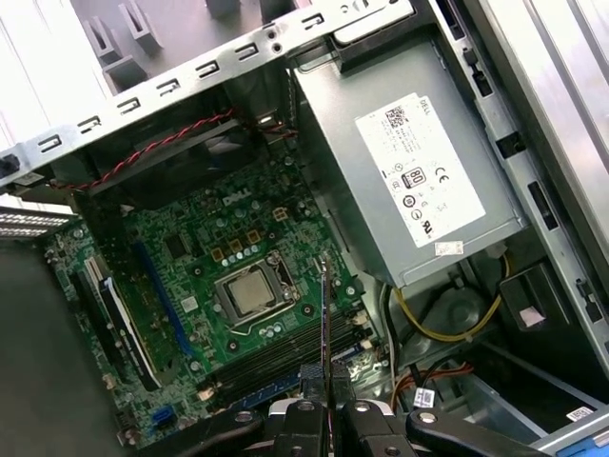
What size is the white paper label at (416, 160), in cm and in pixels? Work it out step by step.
Real span ~ 7.7 cm
Endpoints: (389, 105), (452, 231)
Apparent span = sqrt((452 - 389)**2 + (231 - 105)**2) = 141 px
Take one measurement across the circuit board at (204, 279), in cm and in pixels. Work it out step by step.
Real span ~ 24.3 cm
Endpoints: (85, 335), (326, 222)
Apparent span = sqrt((326 - 85)**2 + (335 - 222)**2) = 266 px
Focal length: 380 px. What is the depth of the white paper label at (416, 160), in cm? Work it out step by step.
Depth = focal length * real span / apparent span = 380 * 7.7 / 141 = 20.8 cm
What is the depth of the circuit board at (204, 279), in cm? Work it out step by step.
Depth = focal length * real span / apparent span = 380 * 24.3 / 266 = 34.7 cm
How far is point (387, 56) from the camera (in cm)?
20.7
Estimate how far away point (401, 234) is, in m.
0.205
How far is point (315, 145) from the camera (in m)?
0.254
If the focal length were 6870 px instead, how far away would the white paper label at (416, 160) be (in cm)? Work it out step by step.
Depth = focal length * real span / apparent span = 6870 * 7.7 / 141 = 375.2 cm
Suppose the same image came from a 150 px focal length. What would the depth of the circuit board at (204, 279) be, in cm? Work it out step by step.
Depth = focal length * real span / apparent span = 150 * 24.3 / 266 = 13.7 cm
